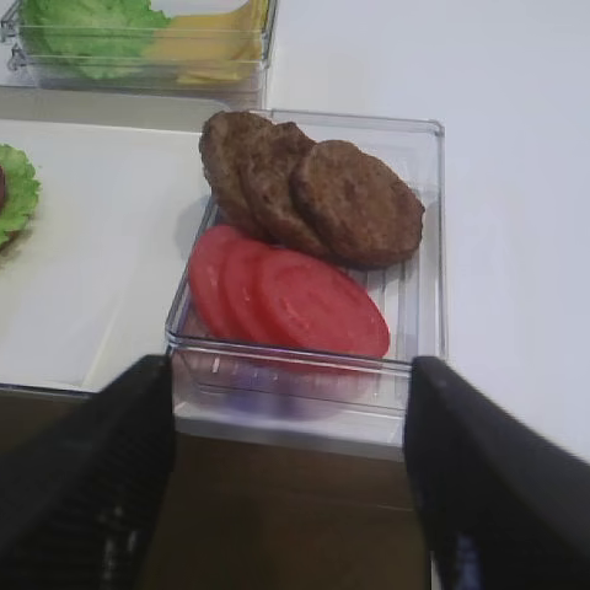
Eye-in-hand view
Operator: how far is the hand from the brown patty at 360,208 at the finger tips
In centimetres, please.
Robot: The Euclidean distance from the gripper fingertips to the brown patty at 360,208 is 25.2 cm.
